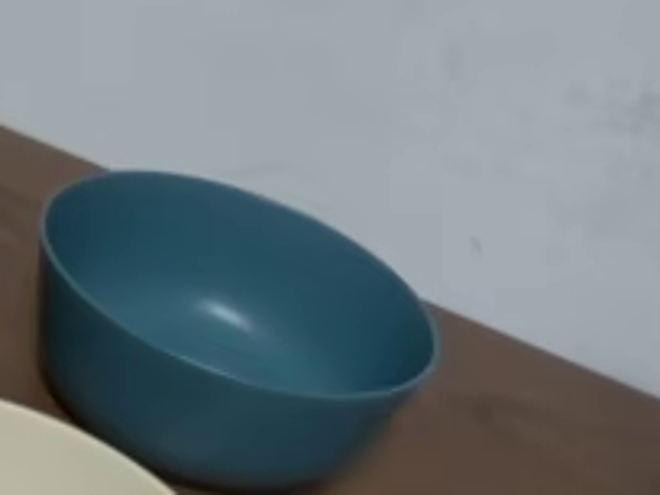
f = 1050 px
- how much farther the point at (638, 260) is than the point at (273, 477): 211 mm
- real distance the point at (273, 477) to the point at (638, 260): 292 mm
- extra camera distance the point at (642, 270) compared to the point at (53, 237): 192 mm
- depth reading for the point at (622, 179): 585 mm
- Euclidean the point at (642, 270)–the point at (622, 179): 53 mm
